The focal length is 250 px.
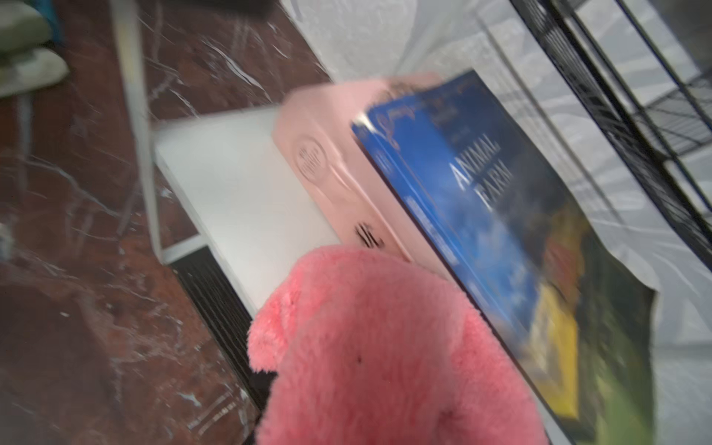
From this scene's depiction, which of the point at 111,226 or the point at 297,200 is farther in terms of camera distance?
the point at 111,226

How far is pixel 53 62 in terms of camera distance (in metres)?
0.250

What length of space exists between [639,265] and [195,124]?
543mm

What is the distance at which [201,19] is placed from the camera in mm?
384

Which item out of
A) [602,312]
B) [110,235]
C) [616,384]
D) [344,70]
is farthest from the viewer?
[344,70]

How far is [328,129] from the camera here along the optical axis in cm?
12.3

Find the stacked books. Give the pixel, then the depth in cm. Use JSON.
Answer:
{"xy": [481, 200], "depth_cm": 14.0}

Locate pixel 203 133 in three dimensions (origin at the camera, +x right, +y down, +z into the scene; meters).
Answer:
(-0.074, -0.043, 0.127)

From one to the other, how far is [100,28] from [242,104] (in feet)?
0.544

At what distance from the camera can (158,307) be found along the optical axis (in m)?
0.228

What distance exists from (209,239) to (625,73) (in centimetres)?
45.3

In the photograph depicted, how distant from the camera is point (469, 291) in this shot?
0.373 ft

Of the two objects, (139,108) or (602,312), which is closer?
(139,108)

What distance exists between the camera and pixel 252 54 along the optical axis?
41.2 cm

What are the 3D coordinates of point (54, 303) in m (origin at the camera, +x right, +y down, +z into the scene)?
(-0.232, 0.058, 0.196)

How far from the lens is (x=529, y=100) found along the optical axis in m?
0.363

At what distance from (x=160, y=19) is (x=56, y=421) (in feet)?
1.422

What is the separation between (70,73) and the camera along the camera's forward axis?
0.263 meters
